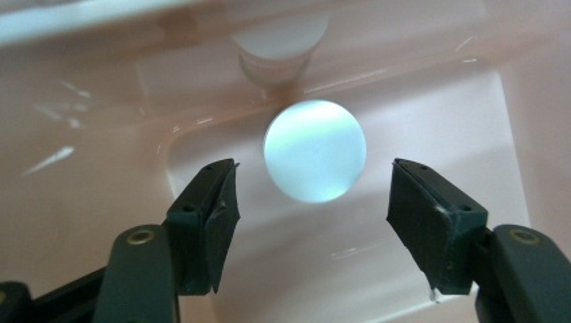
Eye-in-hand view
Tell me the depth offset from the white disc at (314, 150) to the spot at (292, 86).
Answer:
0.051 m
At what distance from the camera does the spot at (96, 237) appear?
Answer:
0.162 m
how about the spot at (115, 253), is it farther than 0.097 m from the camera
True or false?
Answer:
False
Need depth of the spot at (513, 268) from the camera.
Answer:
0.056 m
Checking: how far is the spot at (497, 28) from my camera right now?
Answer:
0.167 m
Tell me the distance between the spot at (96, 237) and the white disc at (314, 150).
Answer:
0.135 m
Tell me the distance from the camera to the spot at (90, 90).
Answer:
0.152 m
